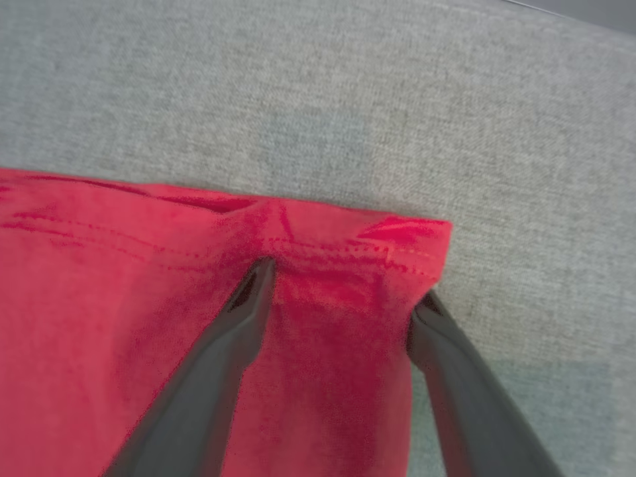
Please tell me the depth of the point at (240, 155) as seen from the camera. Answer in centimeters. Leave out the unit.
12.1

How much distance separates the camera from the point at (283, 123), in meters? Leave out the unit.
0.121

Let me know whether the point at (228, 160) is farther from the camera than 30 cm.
no

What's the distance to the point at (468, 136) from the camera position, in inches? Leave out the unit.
4.6

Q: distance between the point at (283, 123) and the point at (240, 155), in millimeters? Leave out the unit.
20

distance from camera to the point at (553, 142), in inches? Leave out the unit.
4.5

